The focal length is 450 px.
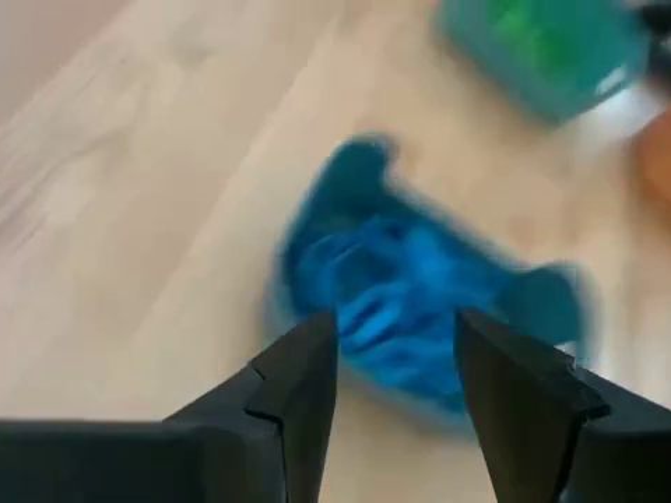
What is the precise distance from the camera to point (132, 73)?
0.240 m

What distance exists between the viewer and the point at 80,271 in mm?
196

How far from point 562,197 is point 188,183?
0.274m

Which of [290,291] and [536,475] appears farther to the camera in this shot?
[290,291]

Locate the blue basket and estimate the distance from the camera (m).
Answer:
(429,301), 0.216 m

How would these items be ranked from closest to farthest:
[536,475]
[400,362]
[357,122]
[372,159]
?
[536,475], [400,362], [372,159], [357,122]

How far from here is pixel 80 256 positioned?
0.650ft

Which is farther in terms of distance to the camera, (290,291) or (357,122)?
(357,122)

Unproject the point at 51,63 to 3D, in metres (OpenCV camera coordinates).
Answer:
(-0.137, -0.091, 0.224)

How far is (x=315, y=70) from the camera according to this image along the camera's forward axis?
0.290 meters

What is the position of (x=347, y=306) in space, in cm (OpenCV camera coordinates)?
(0.5, 2.4, 20.0)

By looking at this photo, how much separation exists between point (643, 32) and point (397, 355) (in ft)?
1.595

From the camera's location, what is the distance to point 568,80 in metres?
0.391

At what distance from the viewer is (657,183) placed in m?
0.377

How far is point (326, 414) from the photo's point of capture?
8.7 centimetres

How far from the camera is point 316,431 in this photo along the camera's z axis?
79mm

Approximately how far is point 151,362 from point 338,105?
0.610 feet

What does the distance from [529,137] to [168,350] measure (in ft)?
1.002
